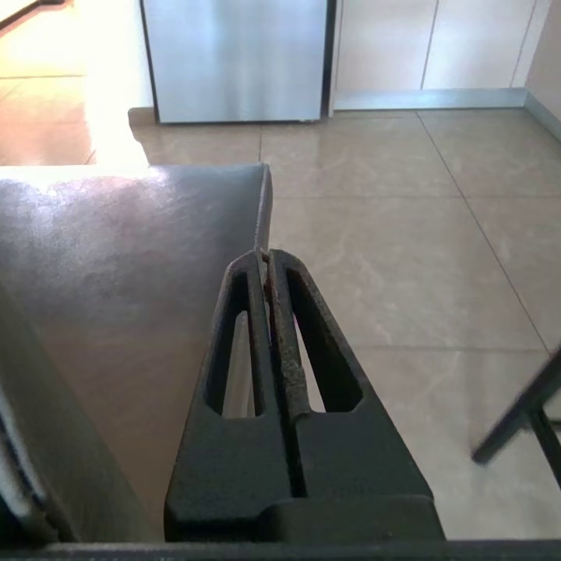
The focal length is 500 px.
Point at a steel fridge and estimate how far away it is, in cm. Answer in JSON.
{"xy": [236, 58], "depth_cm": 176.7}
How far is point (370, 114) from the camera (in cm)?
194.7
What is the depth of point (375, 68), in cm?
185.9
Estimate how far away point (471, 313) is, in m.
1.108
